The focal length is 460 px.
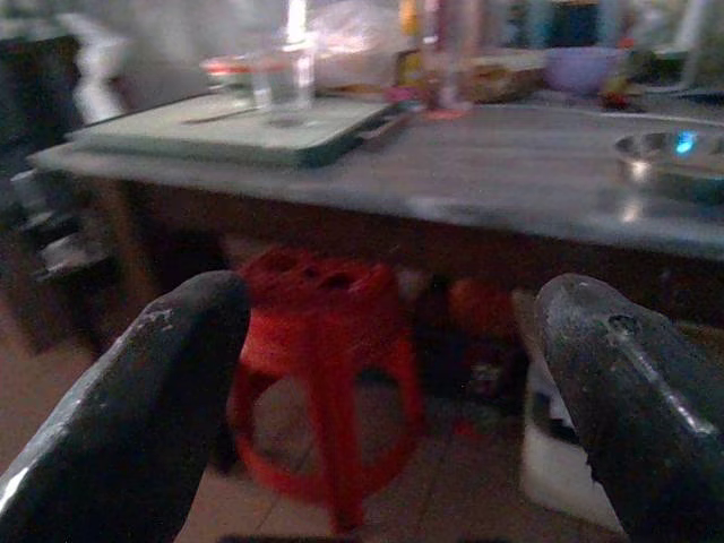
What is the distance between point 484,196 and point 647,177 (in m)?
0.16

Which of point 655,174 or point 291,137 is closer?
point 655,174

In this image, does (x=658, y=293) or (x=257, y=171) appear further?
(x=257, y=171)

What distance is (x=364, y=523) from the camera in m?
0.88

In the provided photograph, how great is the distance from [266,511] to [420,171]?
29.35 inches

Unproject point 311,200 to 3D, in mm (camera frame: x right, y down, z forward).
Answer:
(-63, -75, 517)

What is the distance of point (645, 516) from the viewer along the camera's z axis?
66mm

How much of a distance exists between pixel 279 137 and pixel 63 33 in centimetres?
68.8

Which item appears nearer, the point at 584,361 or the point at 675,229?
the point at 584,361

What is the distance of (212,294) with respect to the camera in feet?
0.27

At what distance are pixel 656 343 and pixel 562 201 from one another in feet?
1.30

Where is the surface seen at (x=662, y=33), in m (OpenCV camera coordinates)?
(0.520, -0.414, 0.811)

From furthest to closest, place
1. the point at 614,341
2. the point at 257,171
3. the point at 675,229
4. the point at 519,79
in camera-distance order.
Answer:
the point at 519,79, the point at 257,171, the point at 675,229, the point at 614,341

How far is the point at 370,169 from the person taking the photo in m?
0.54

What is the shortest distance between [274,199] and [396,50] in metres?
0.40

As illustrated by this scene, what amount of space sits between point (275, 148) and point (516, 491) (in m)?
0.80

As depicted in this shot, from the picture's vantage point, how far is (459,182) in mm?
491

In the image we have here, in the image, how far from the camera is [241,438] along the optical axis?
0.93m

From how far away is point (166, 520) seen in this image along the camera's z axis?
0.07 meters

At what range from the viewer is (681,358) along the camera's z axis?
0.219 feet

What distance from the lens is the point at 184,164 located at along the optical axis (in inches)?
23.16

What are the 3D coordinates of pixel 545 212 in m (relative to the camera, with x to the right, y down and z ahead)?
(0.161, -0.051, 0.417)

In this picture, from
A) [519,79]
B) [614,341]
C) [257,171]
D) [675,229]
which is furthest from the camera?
[519,79]
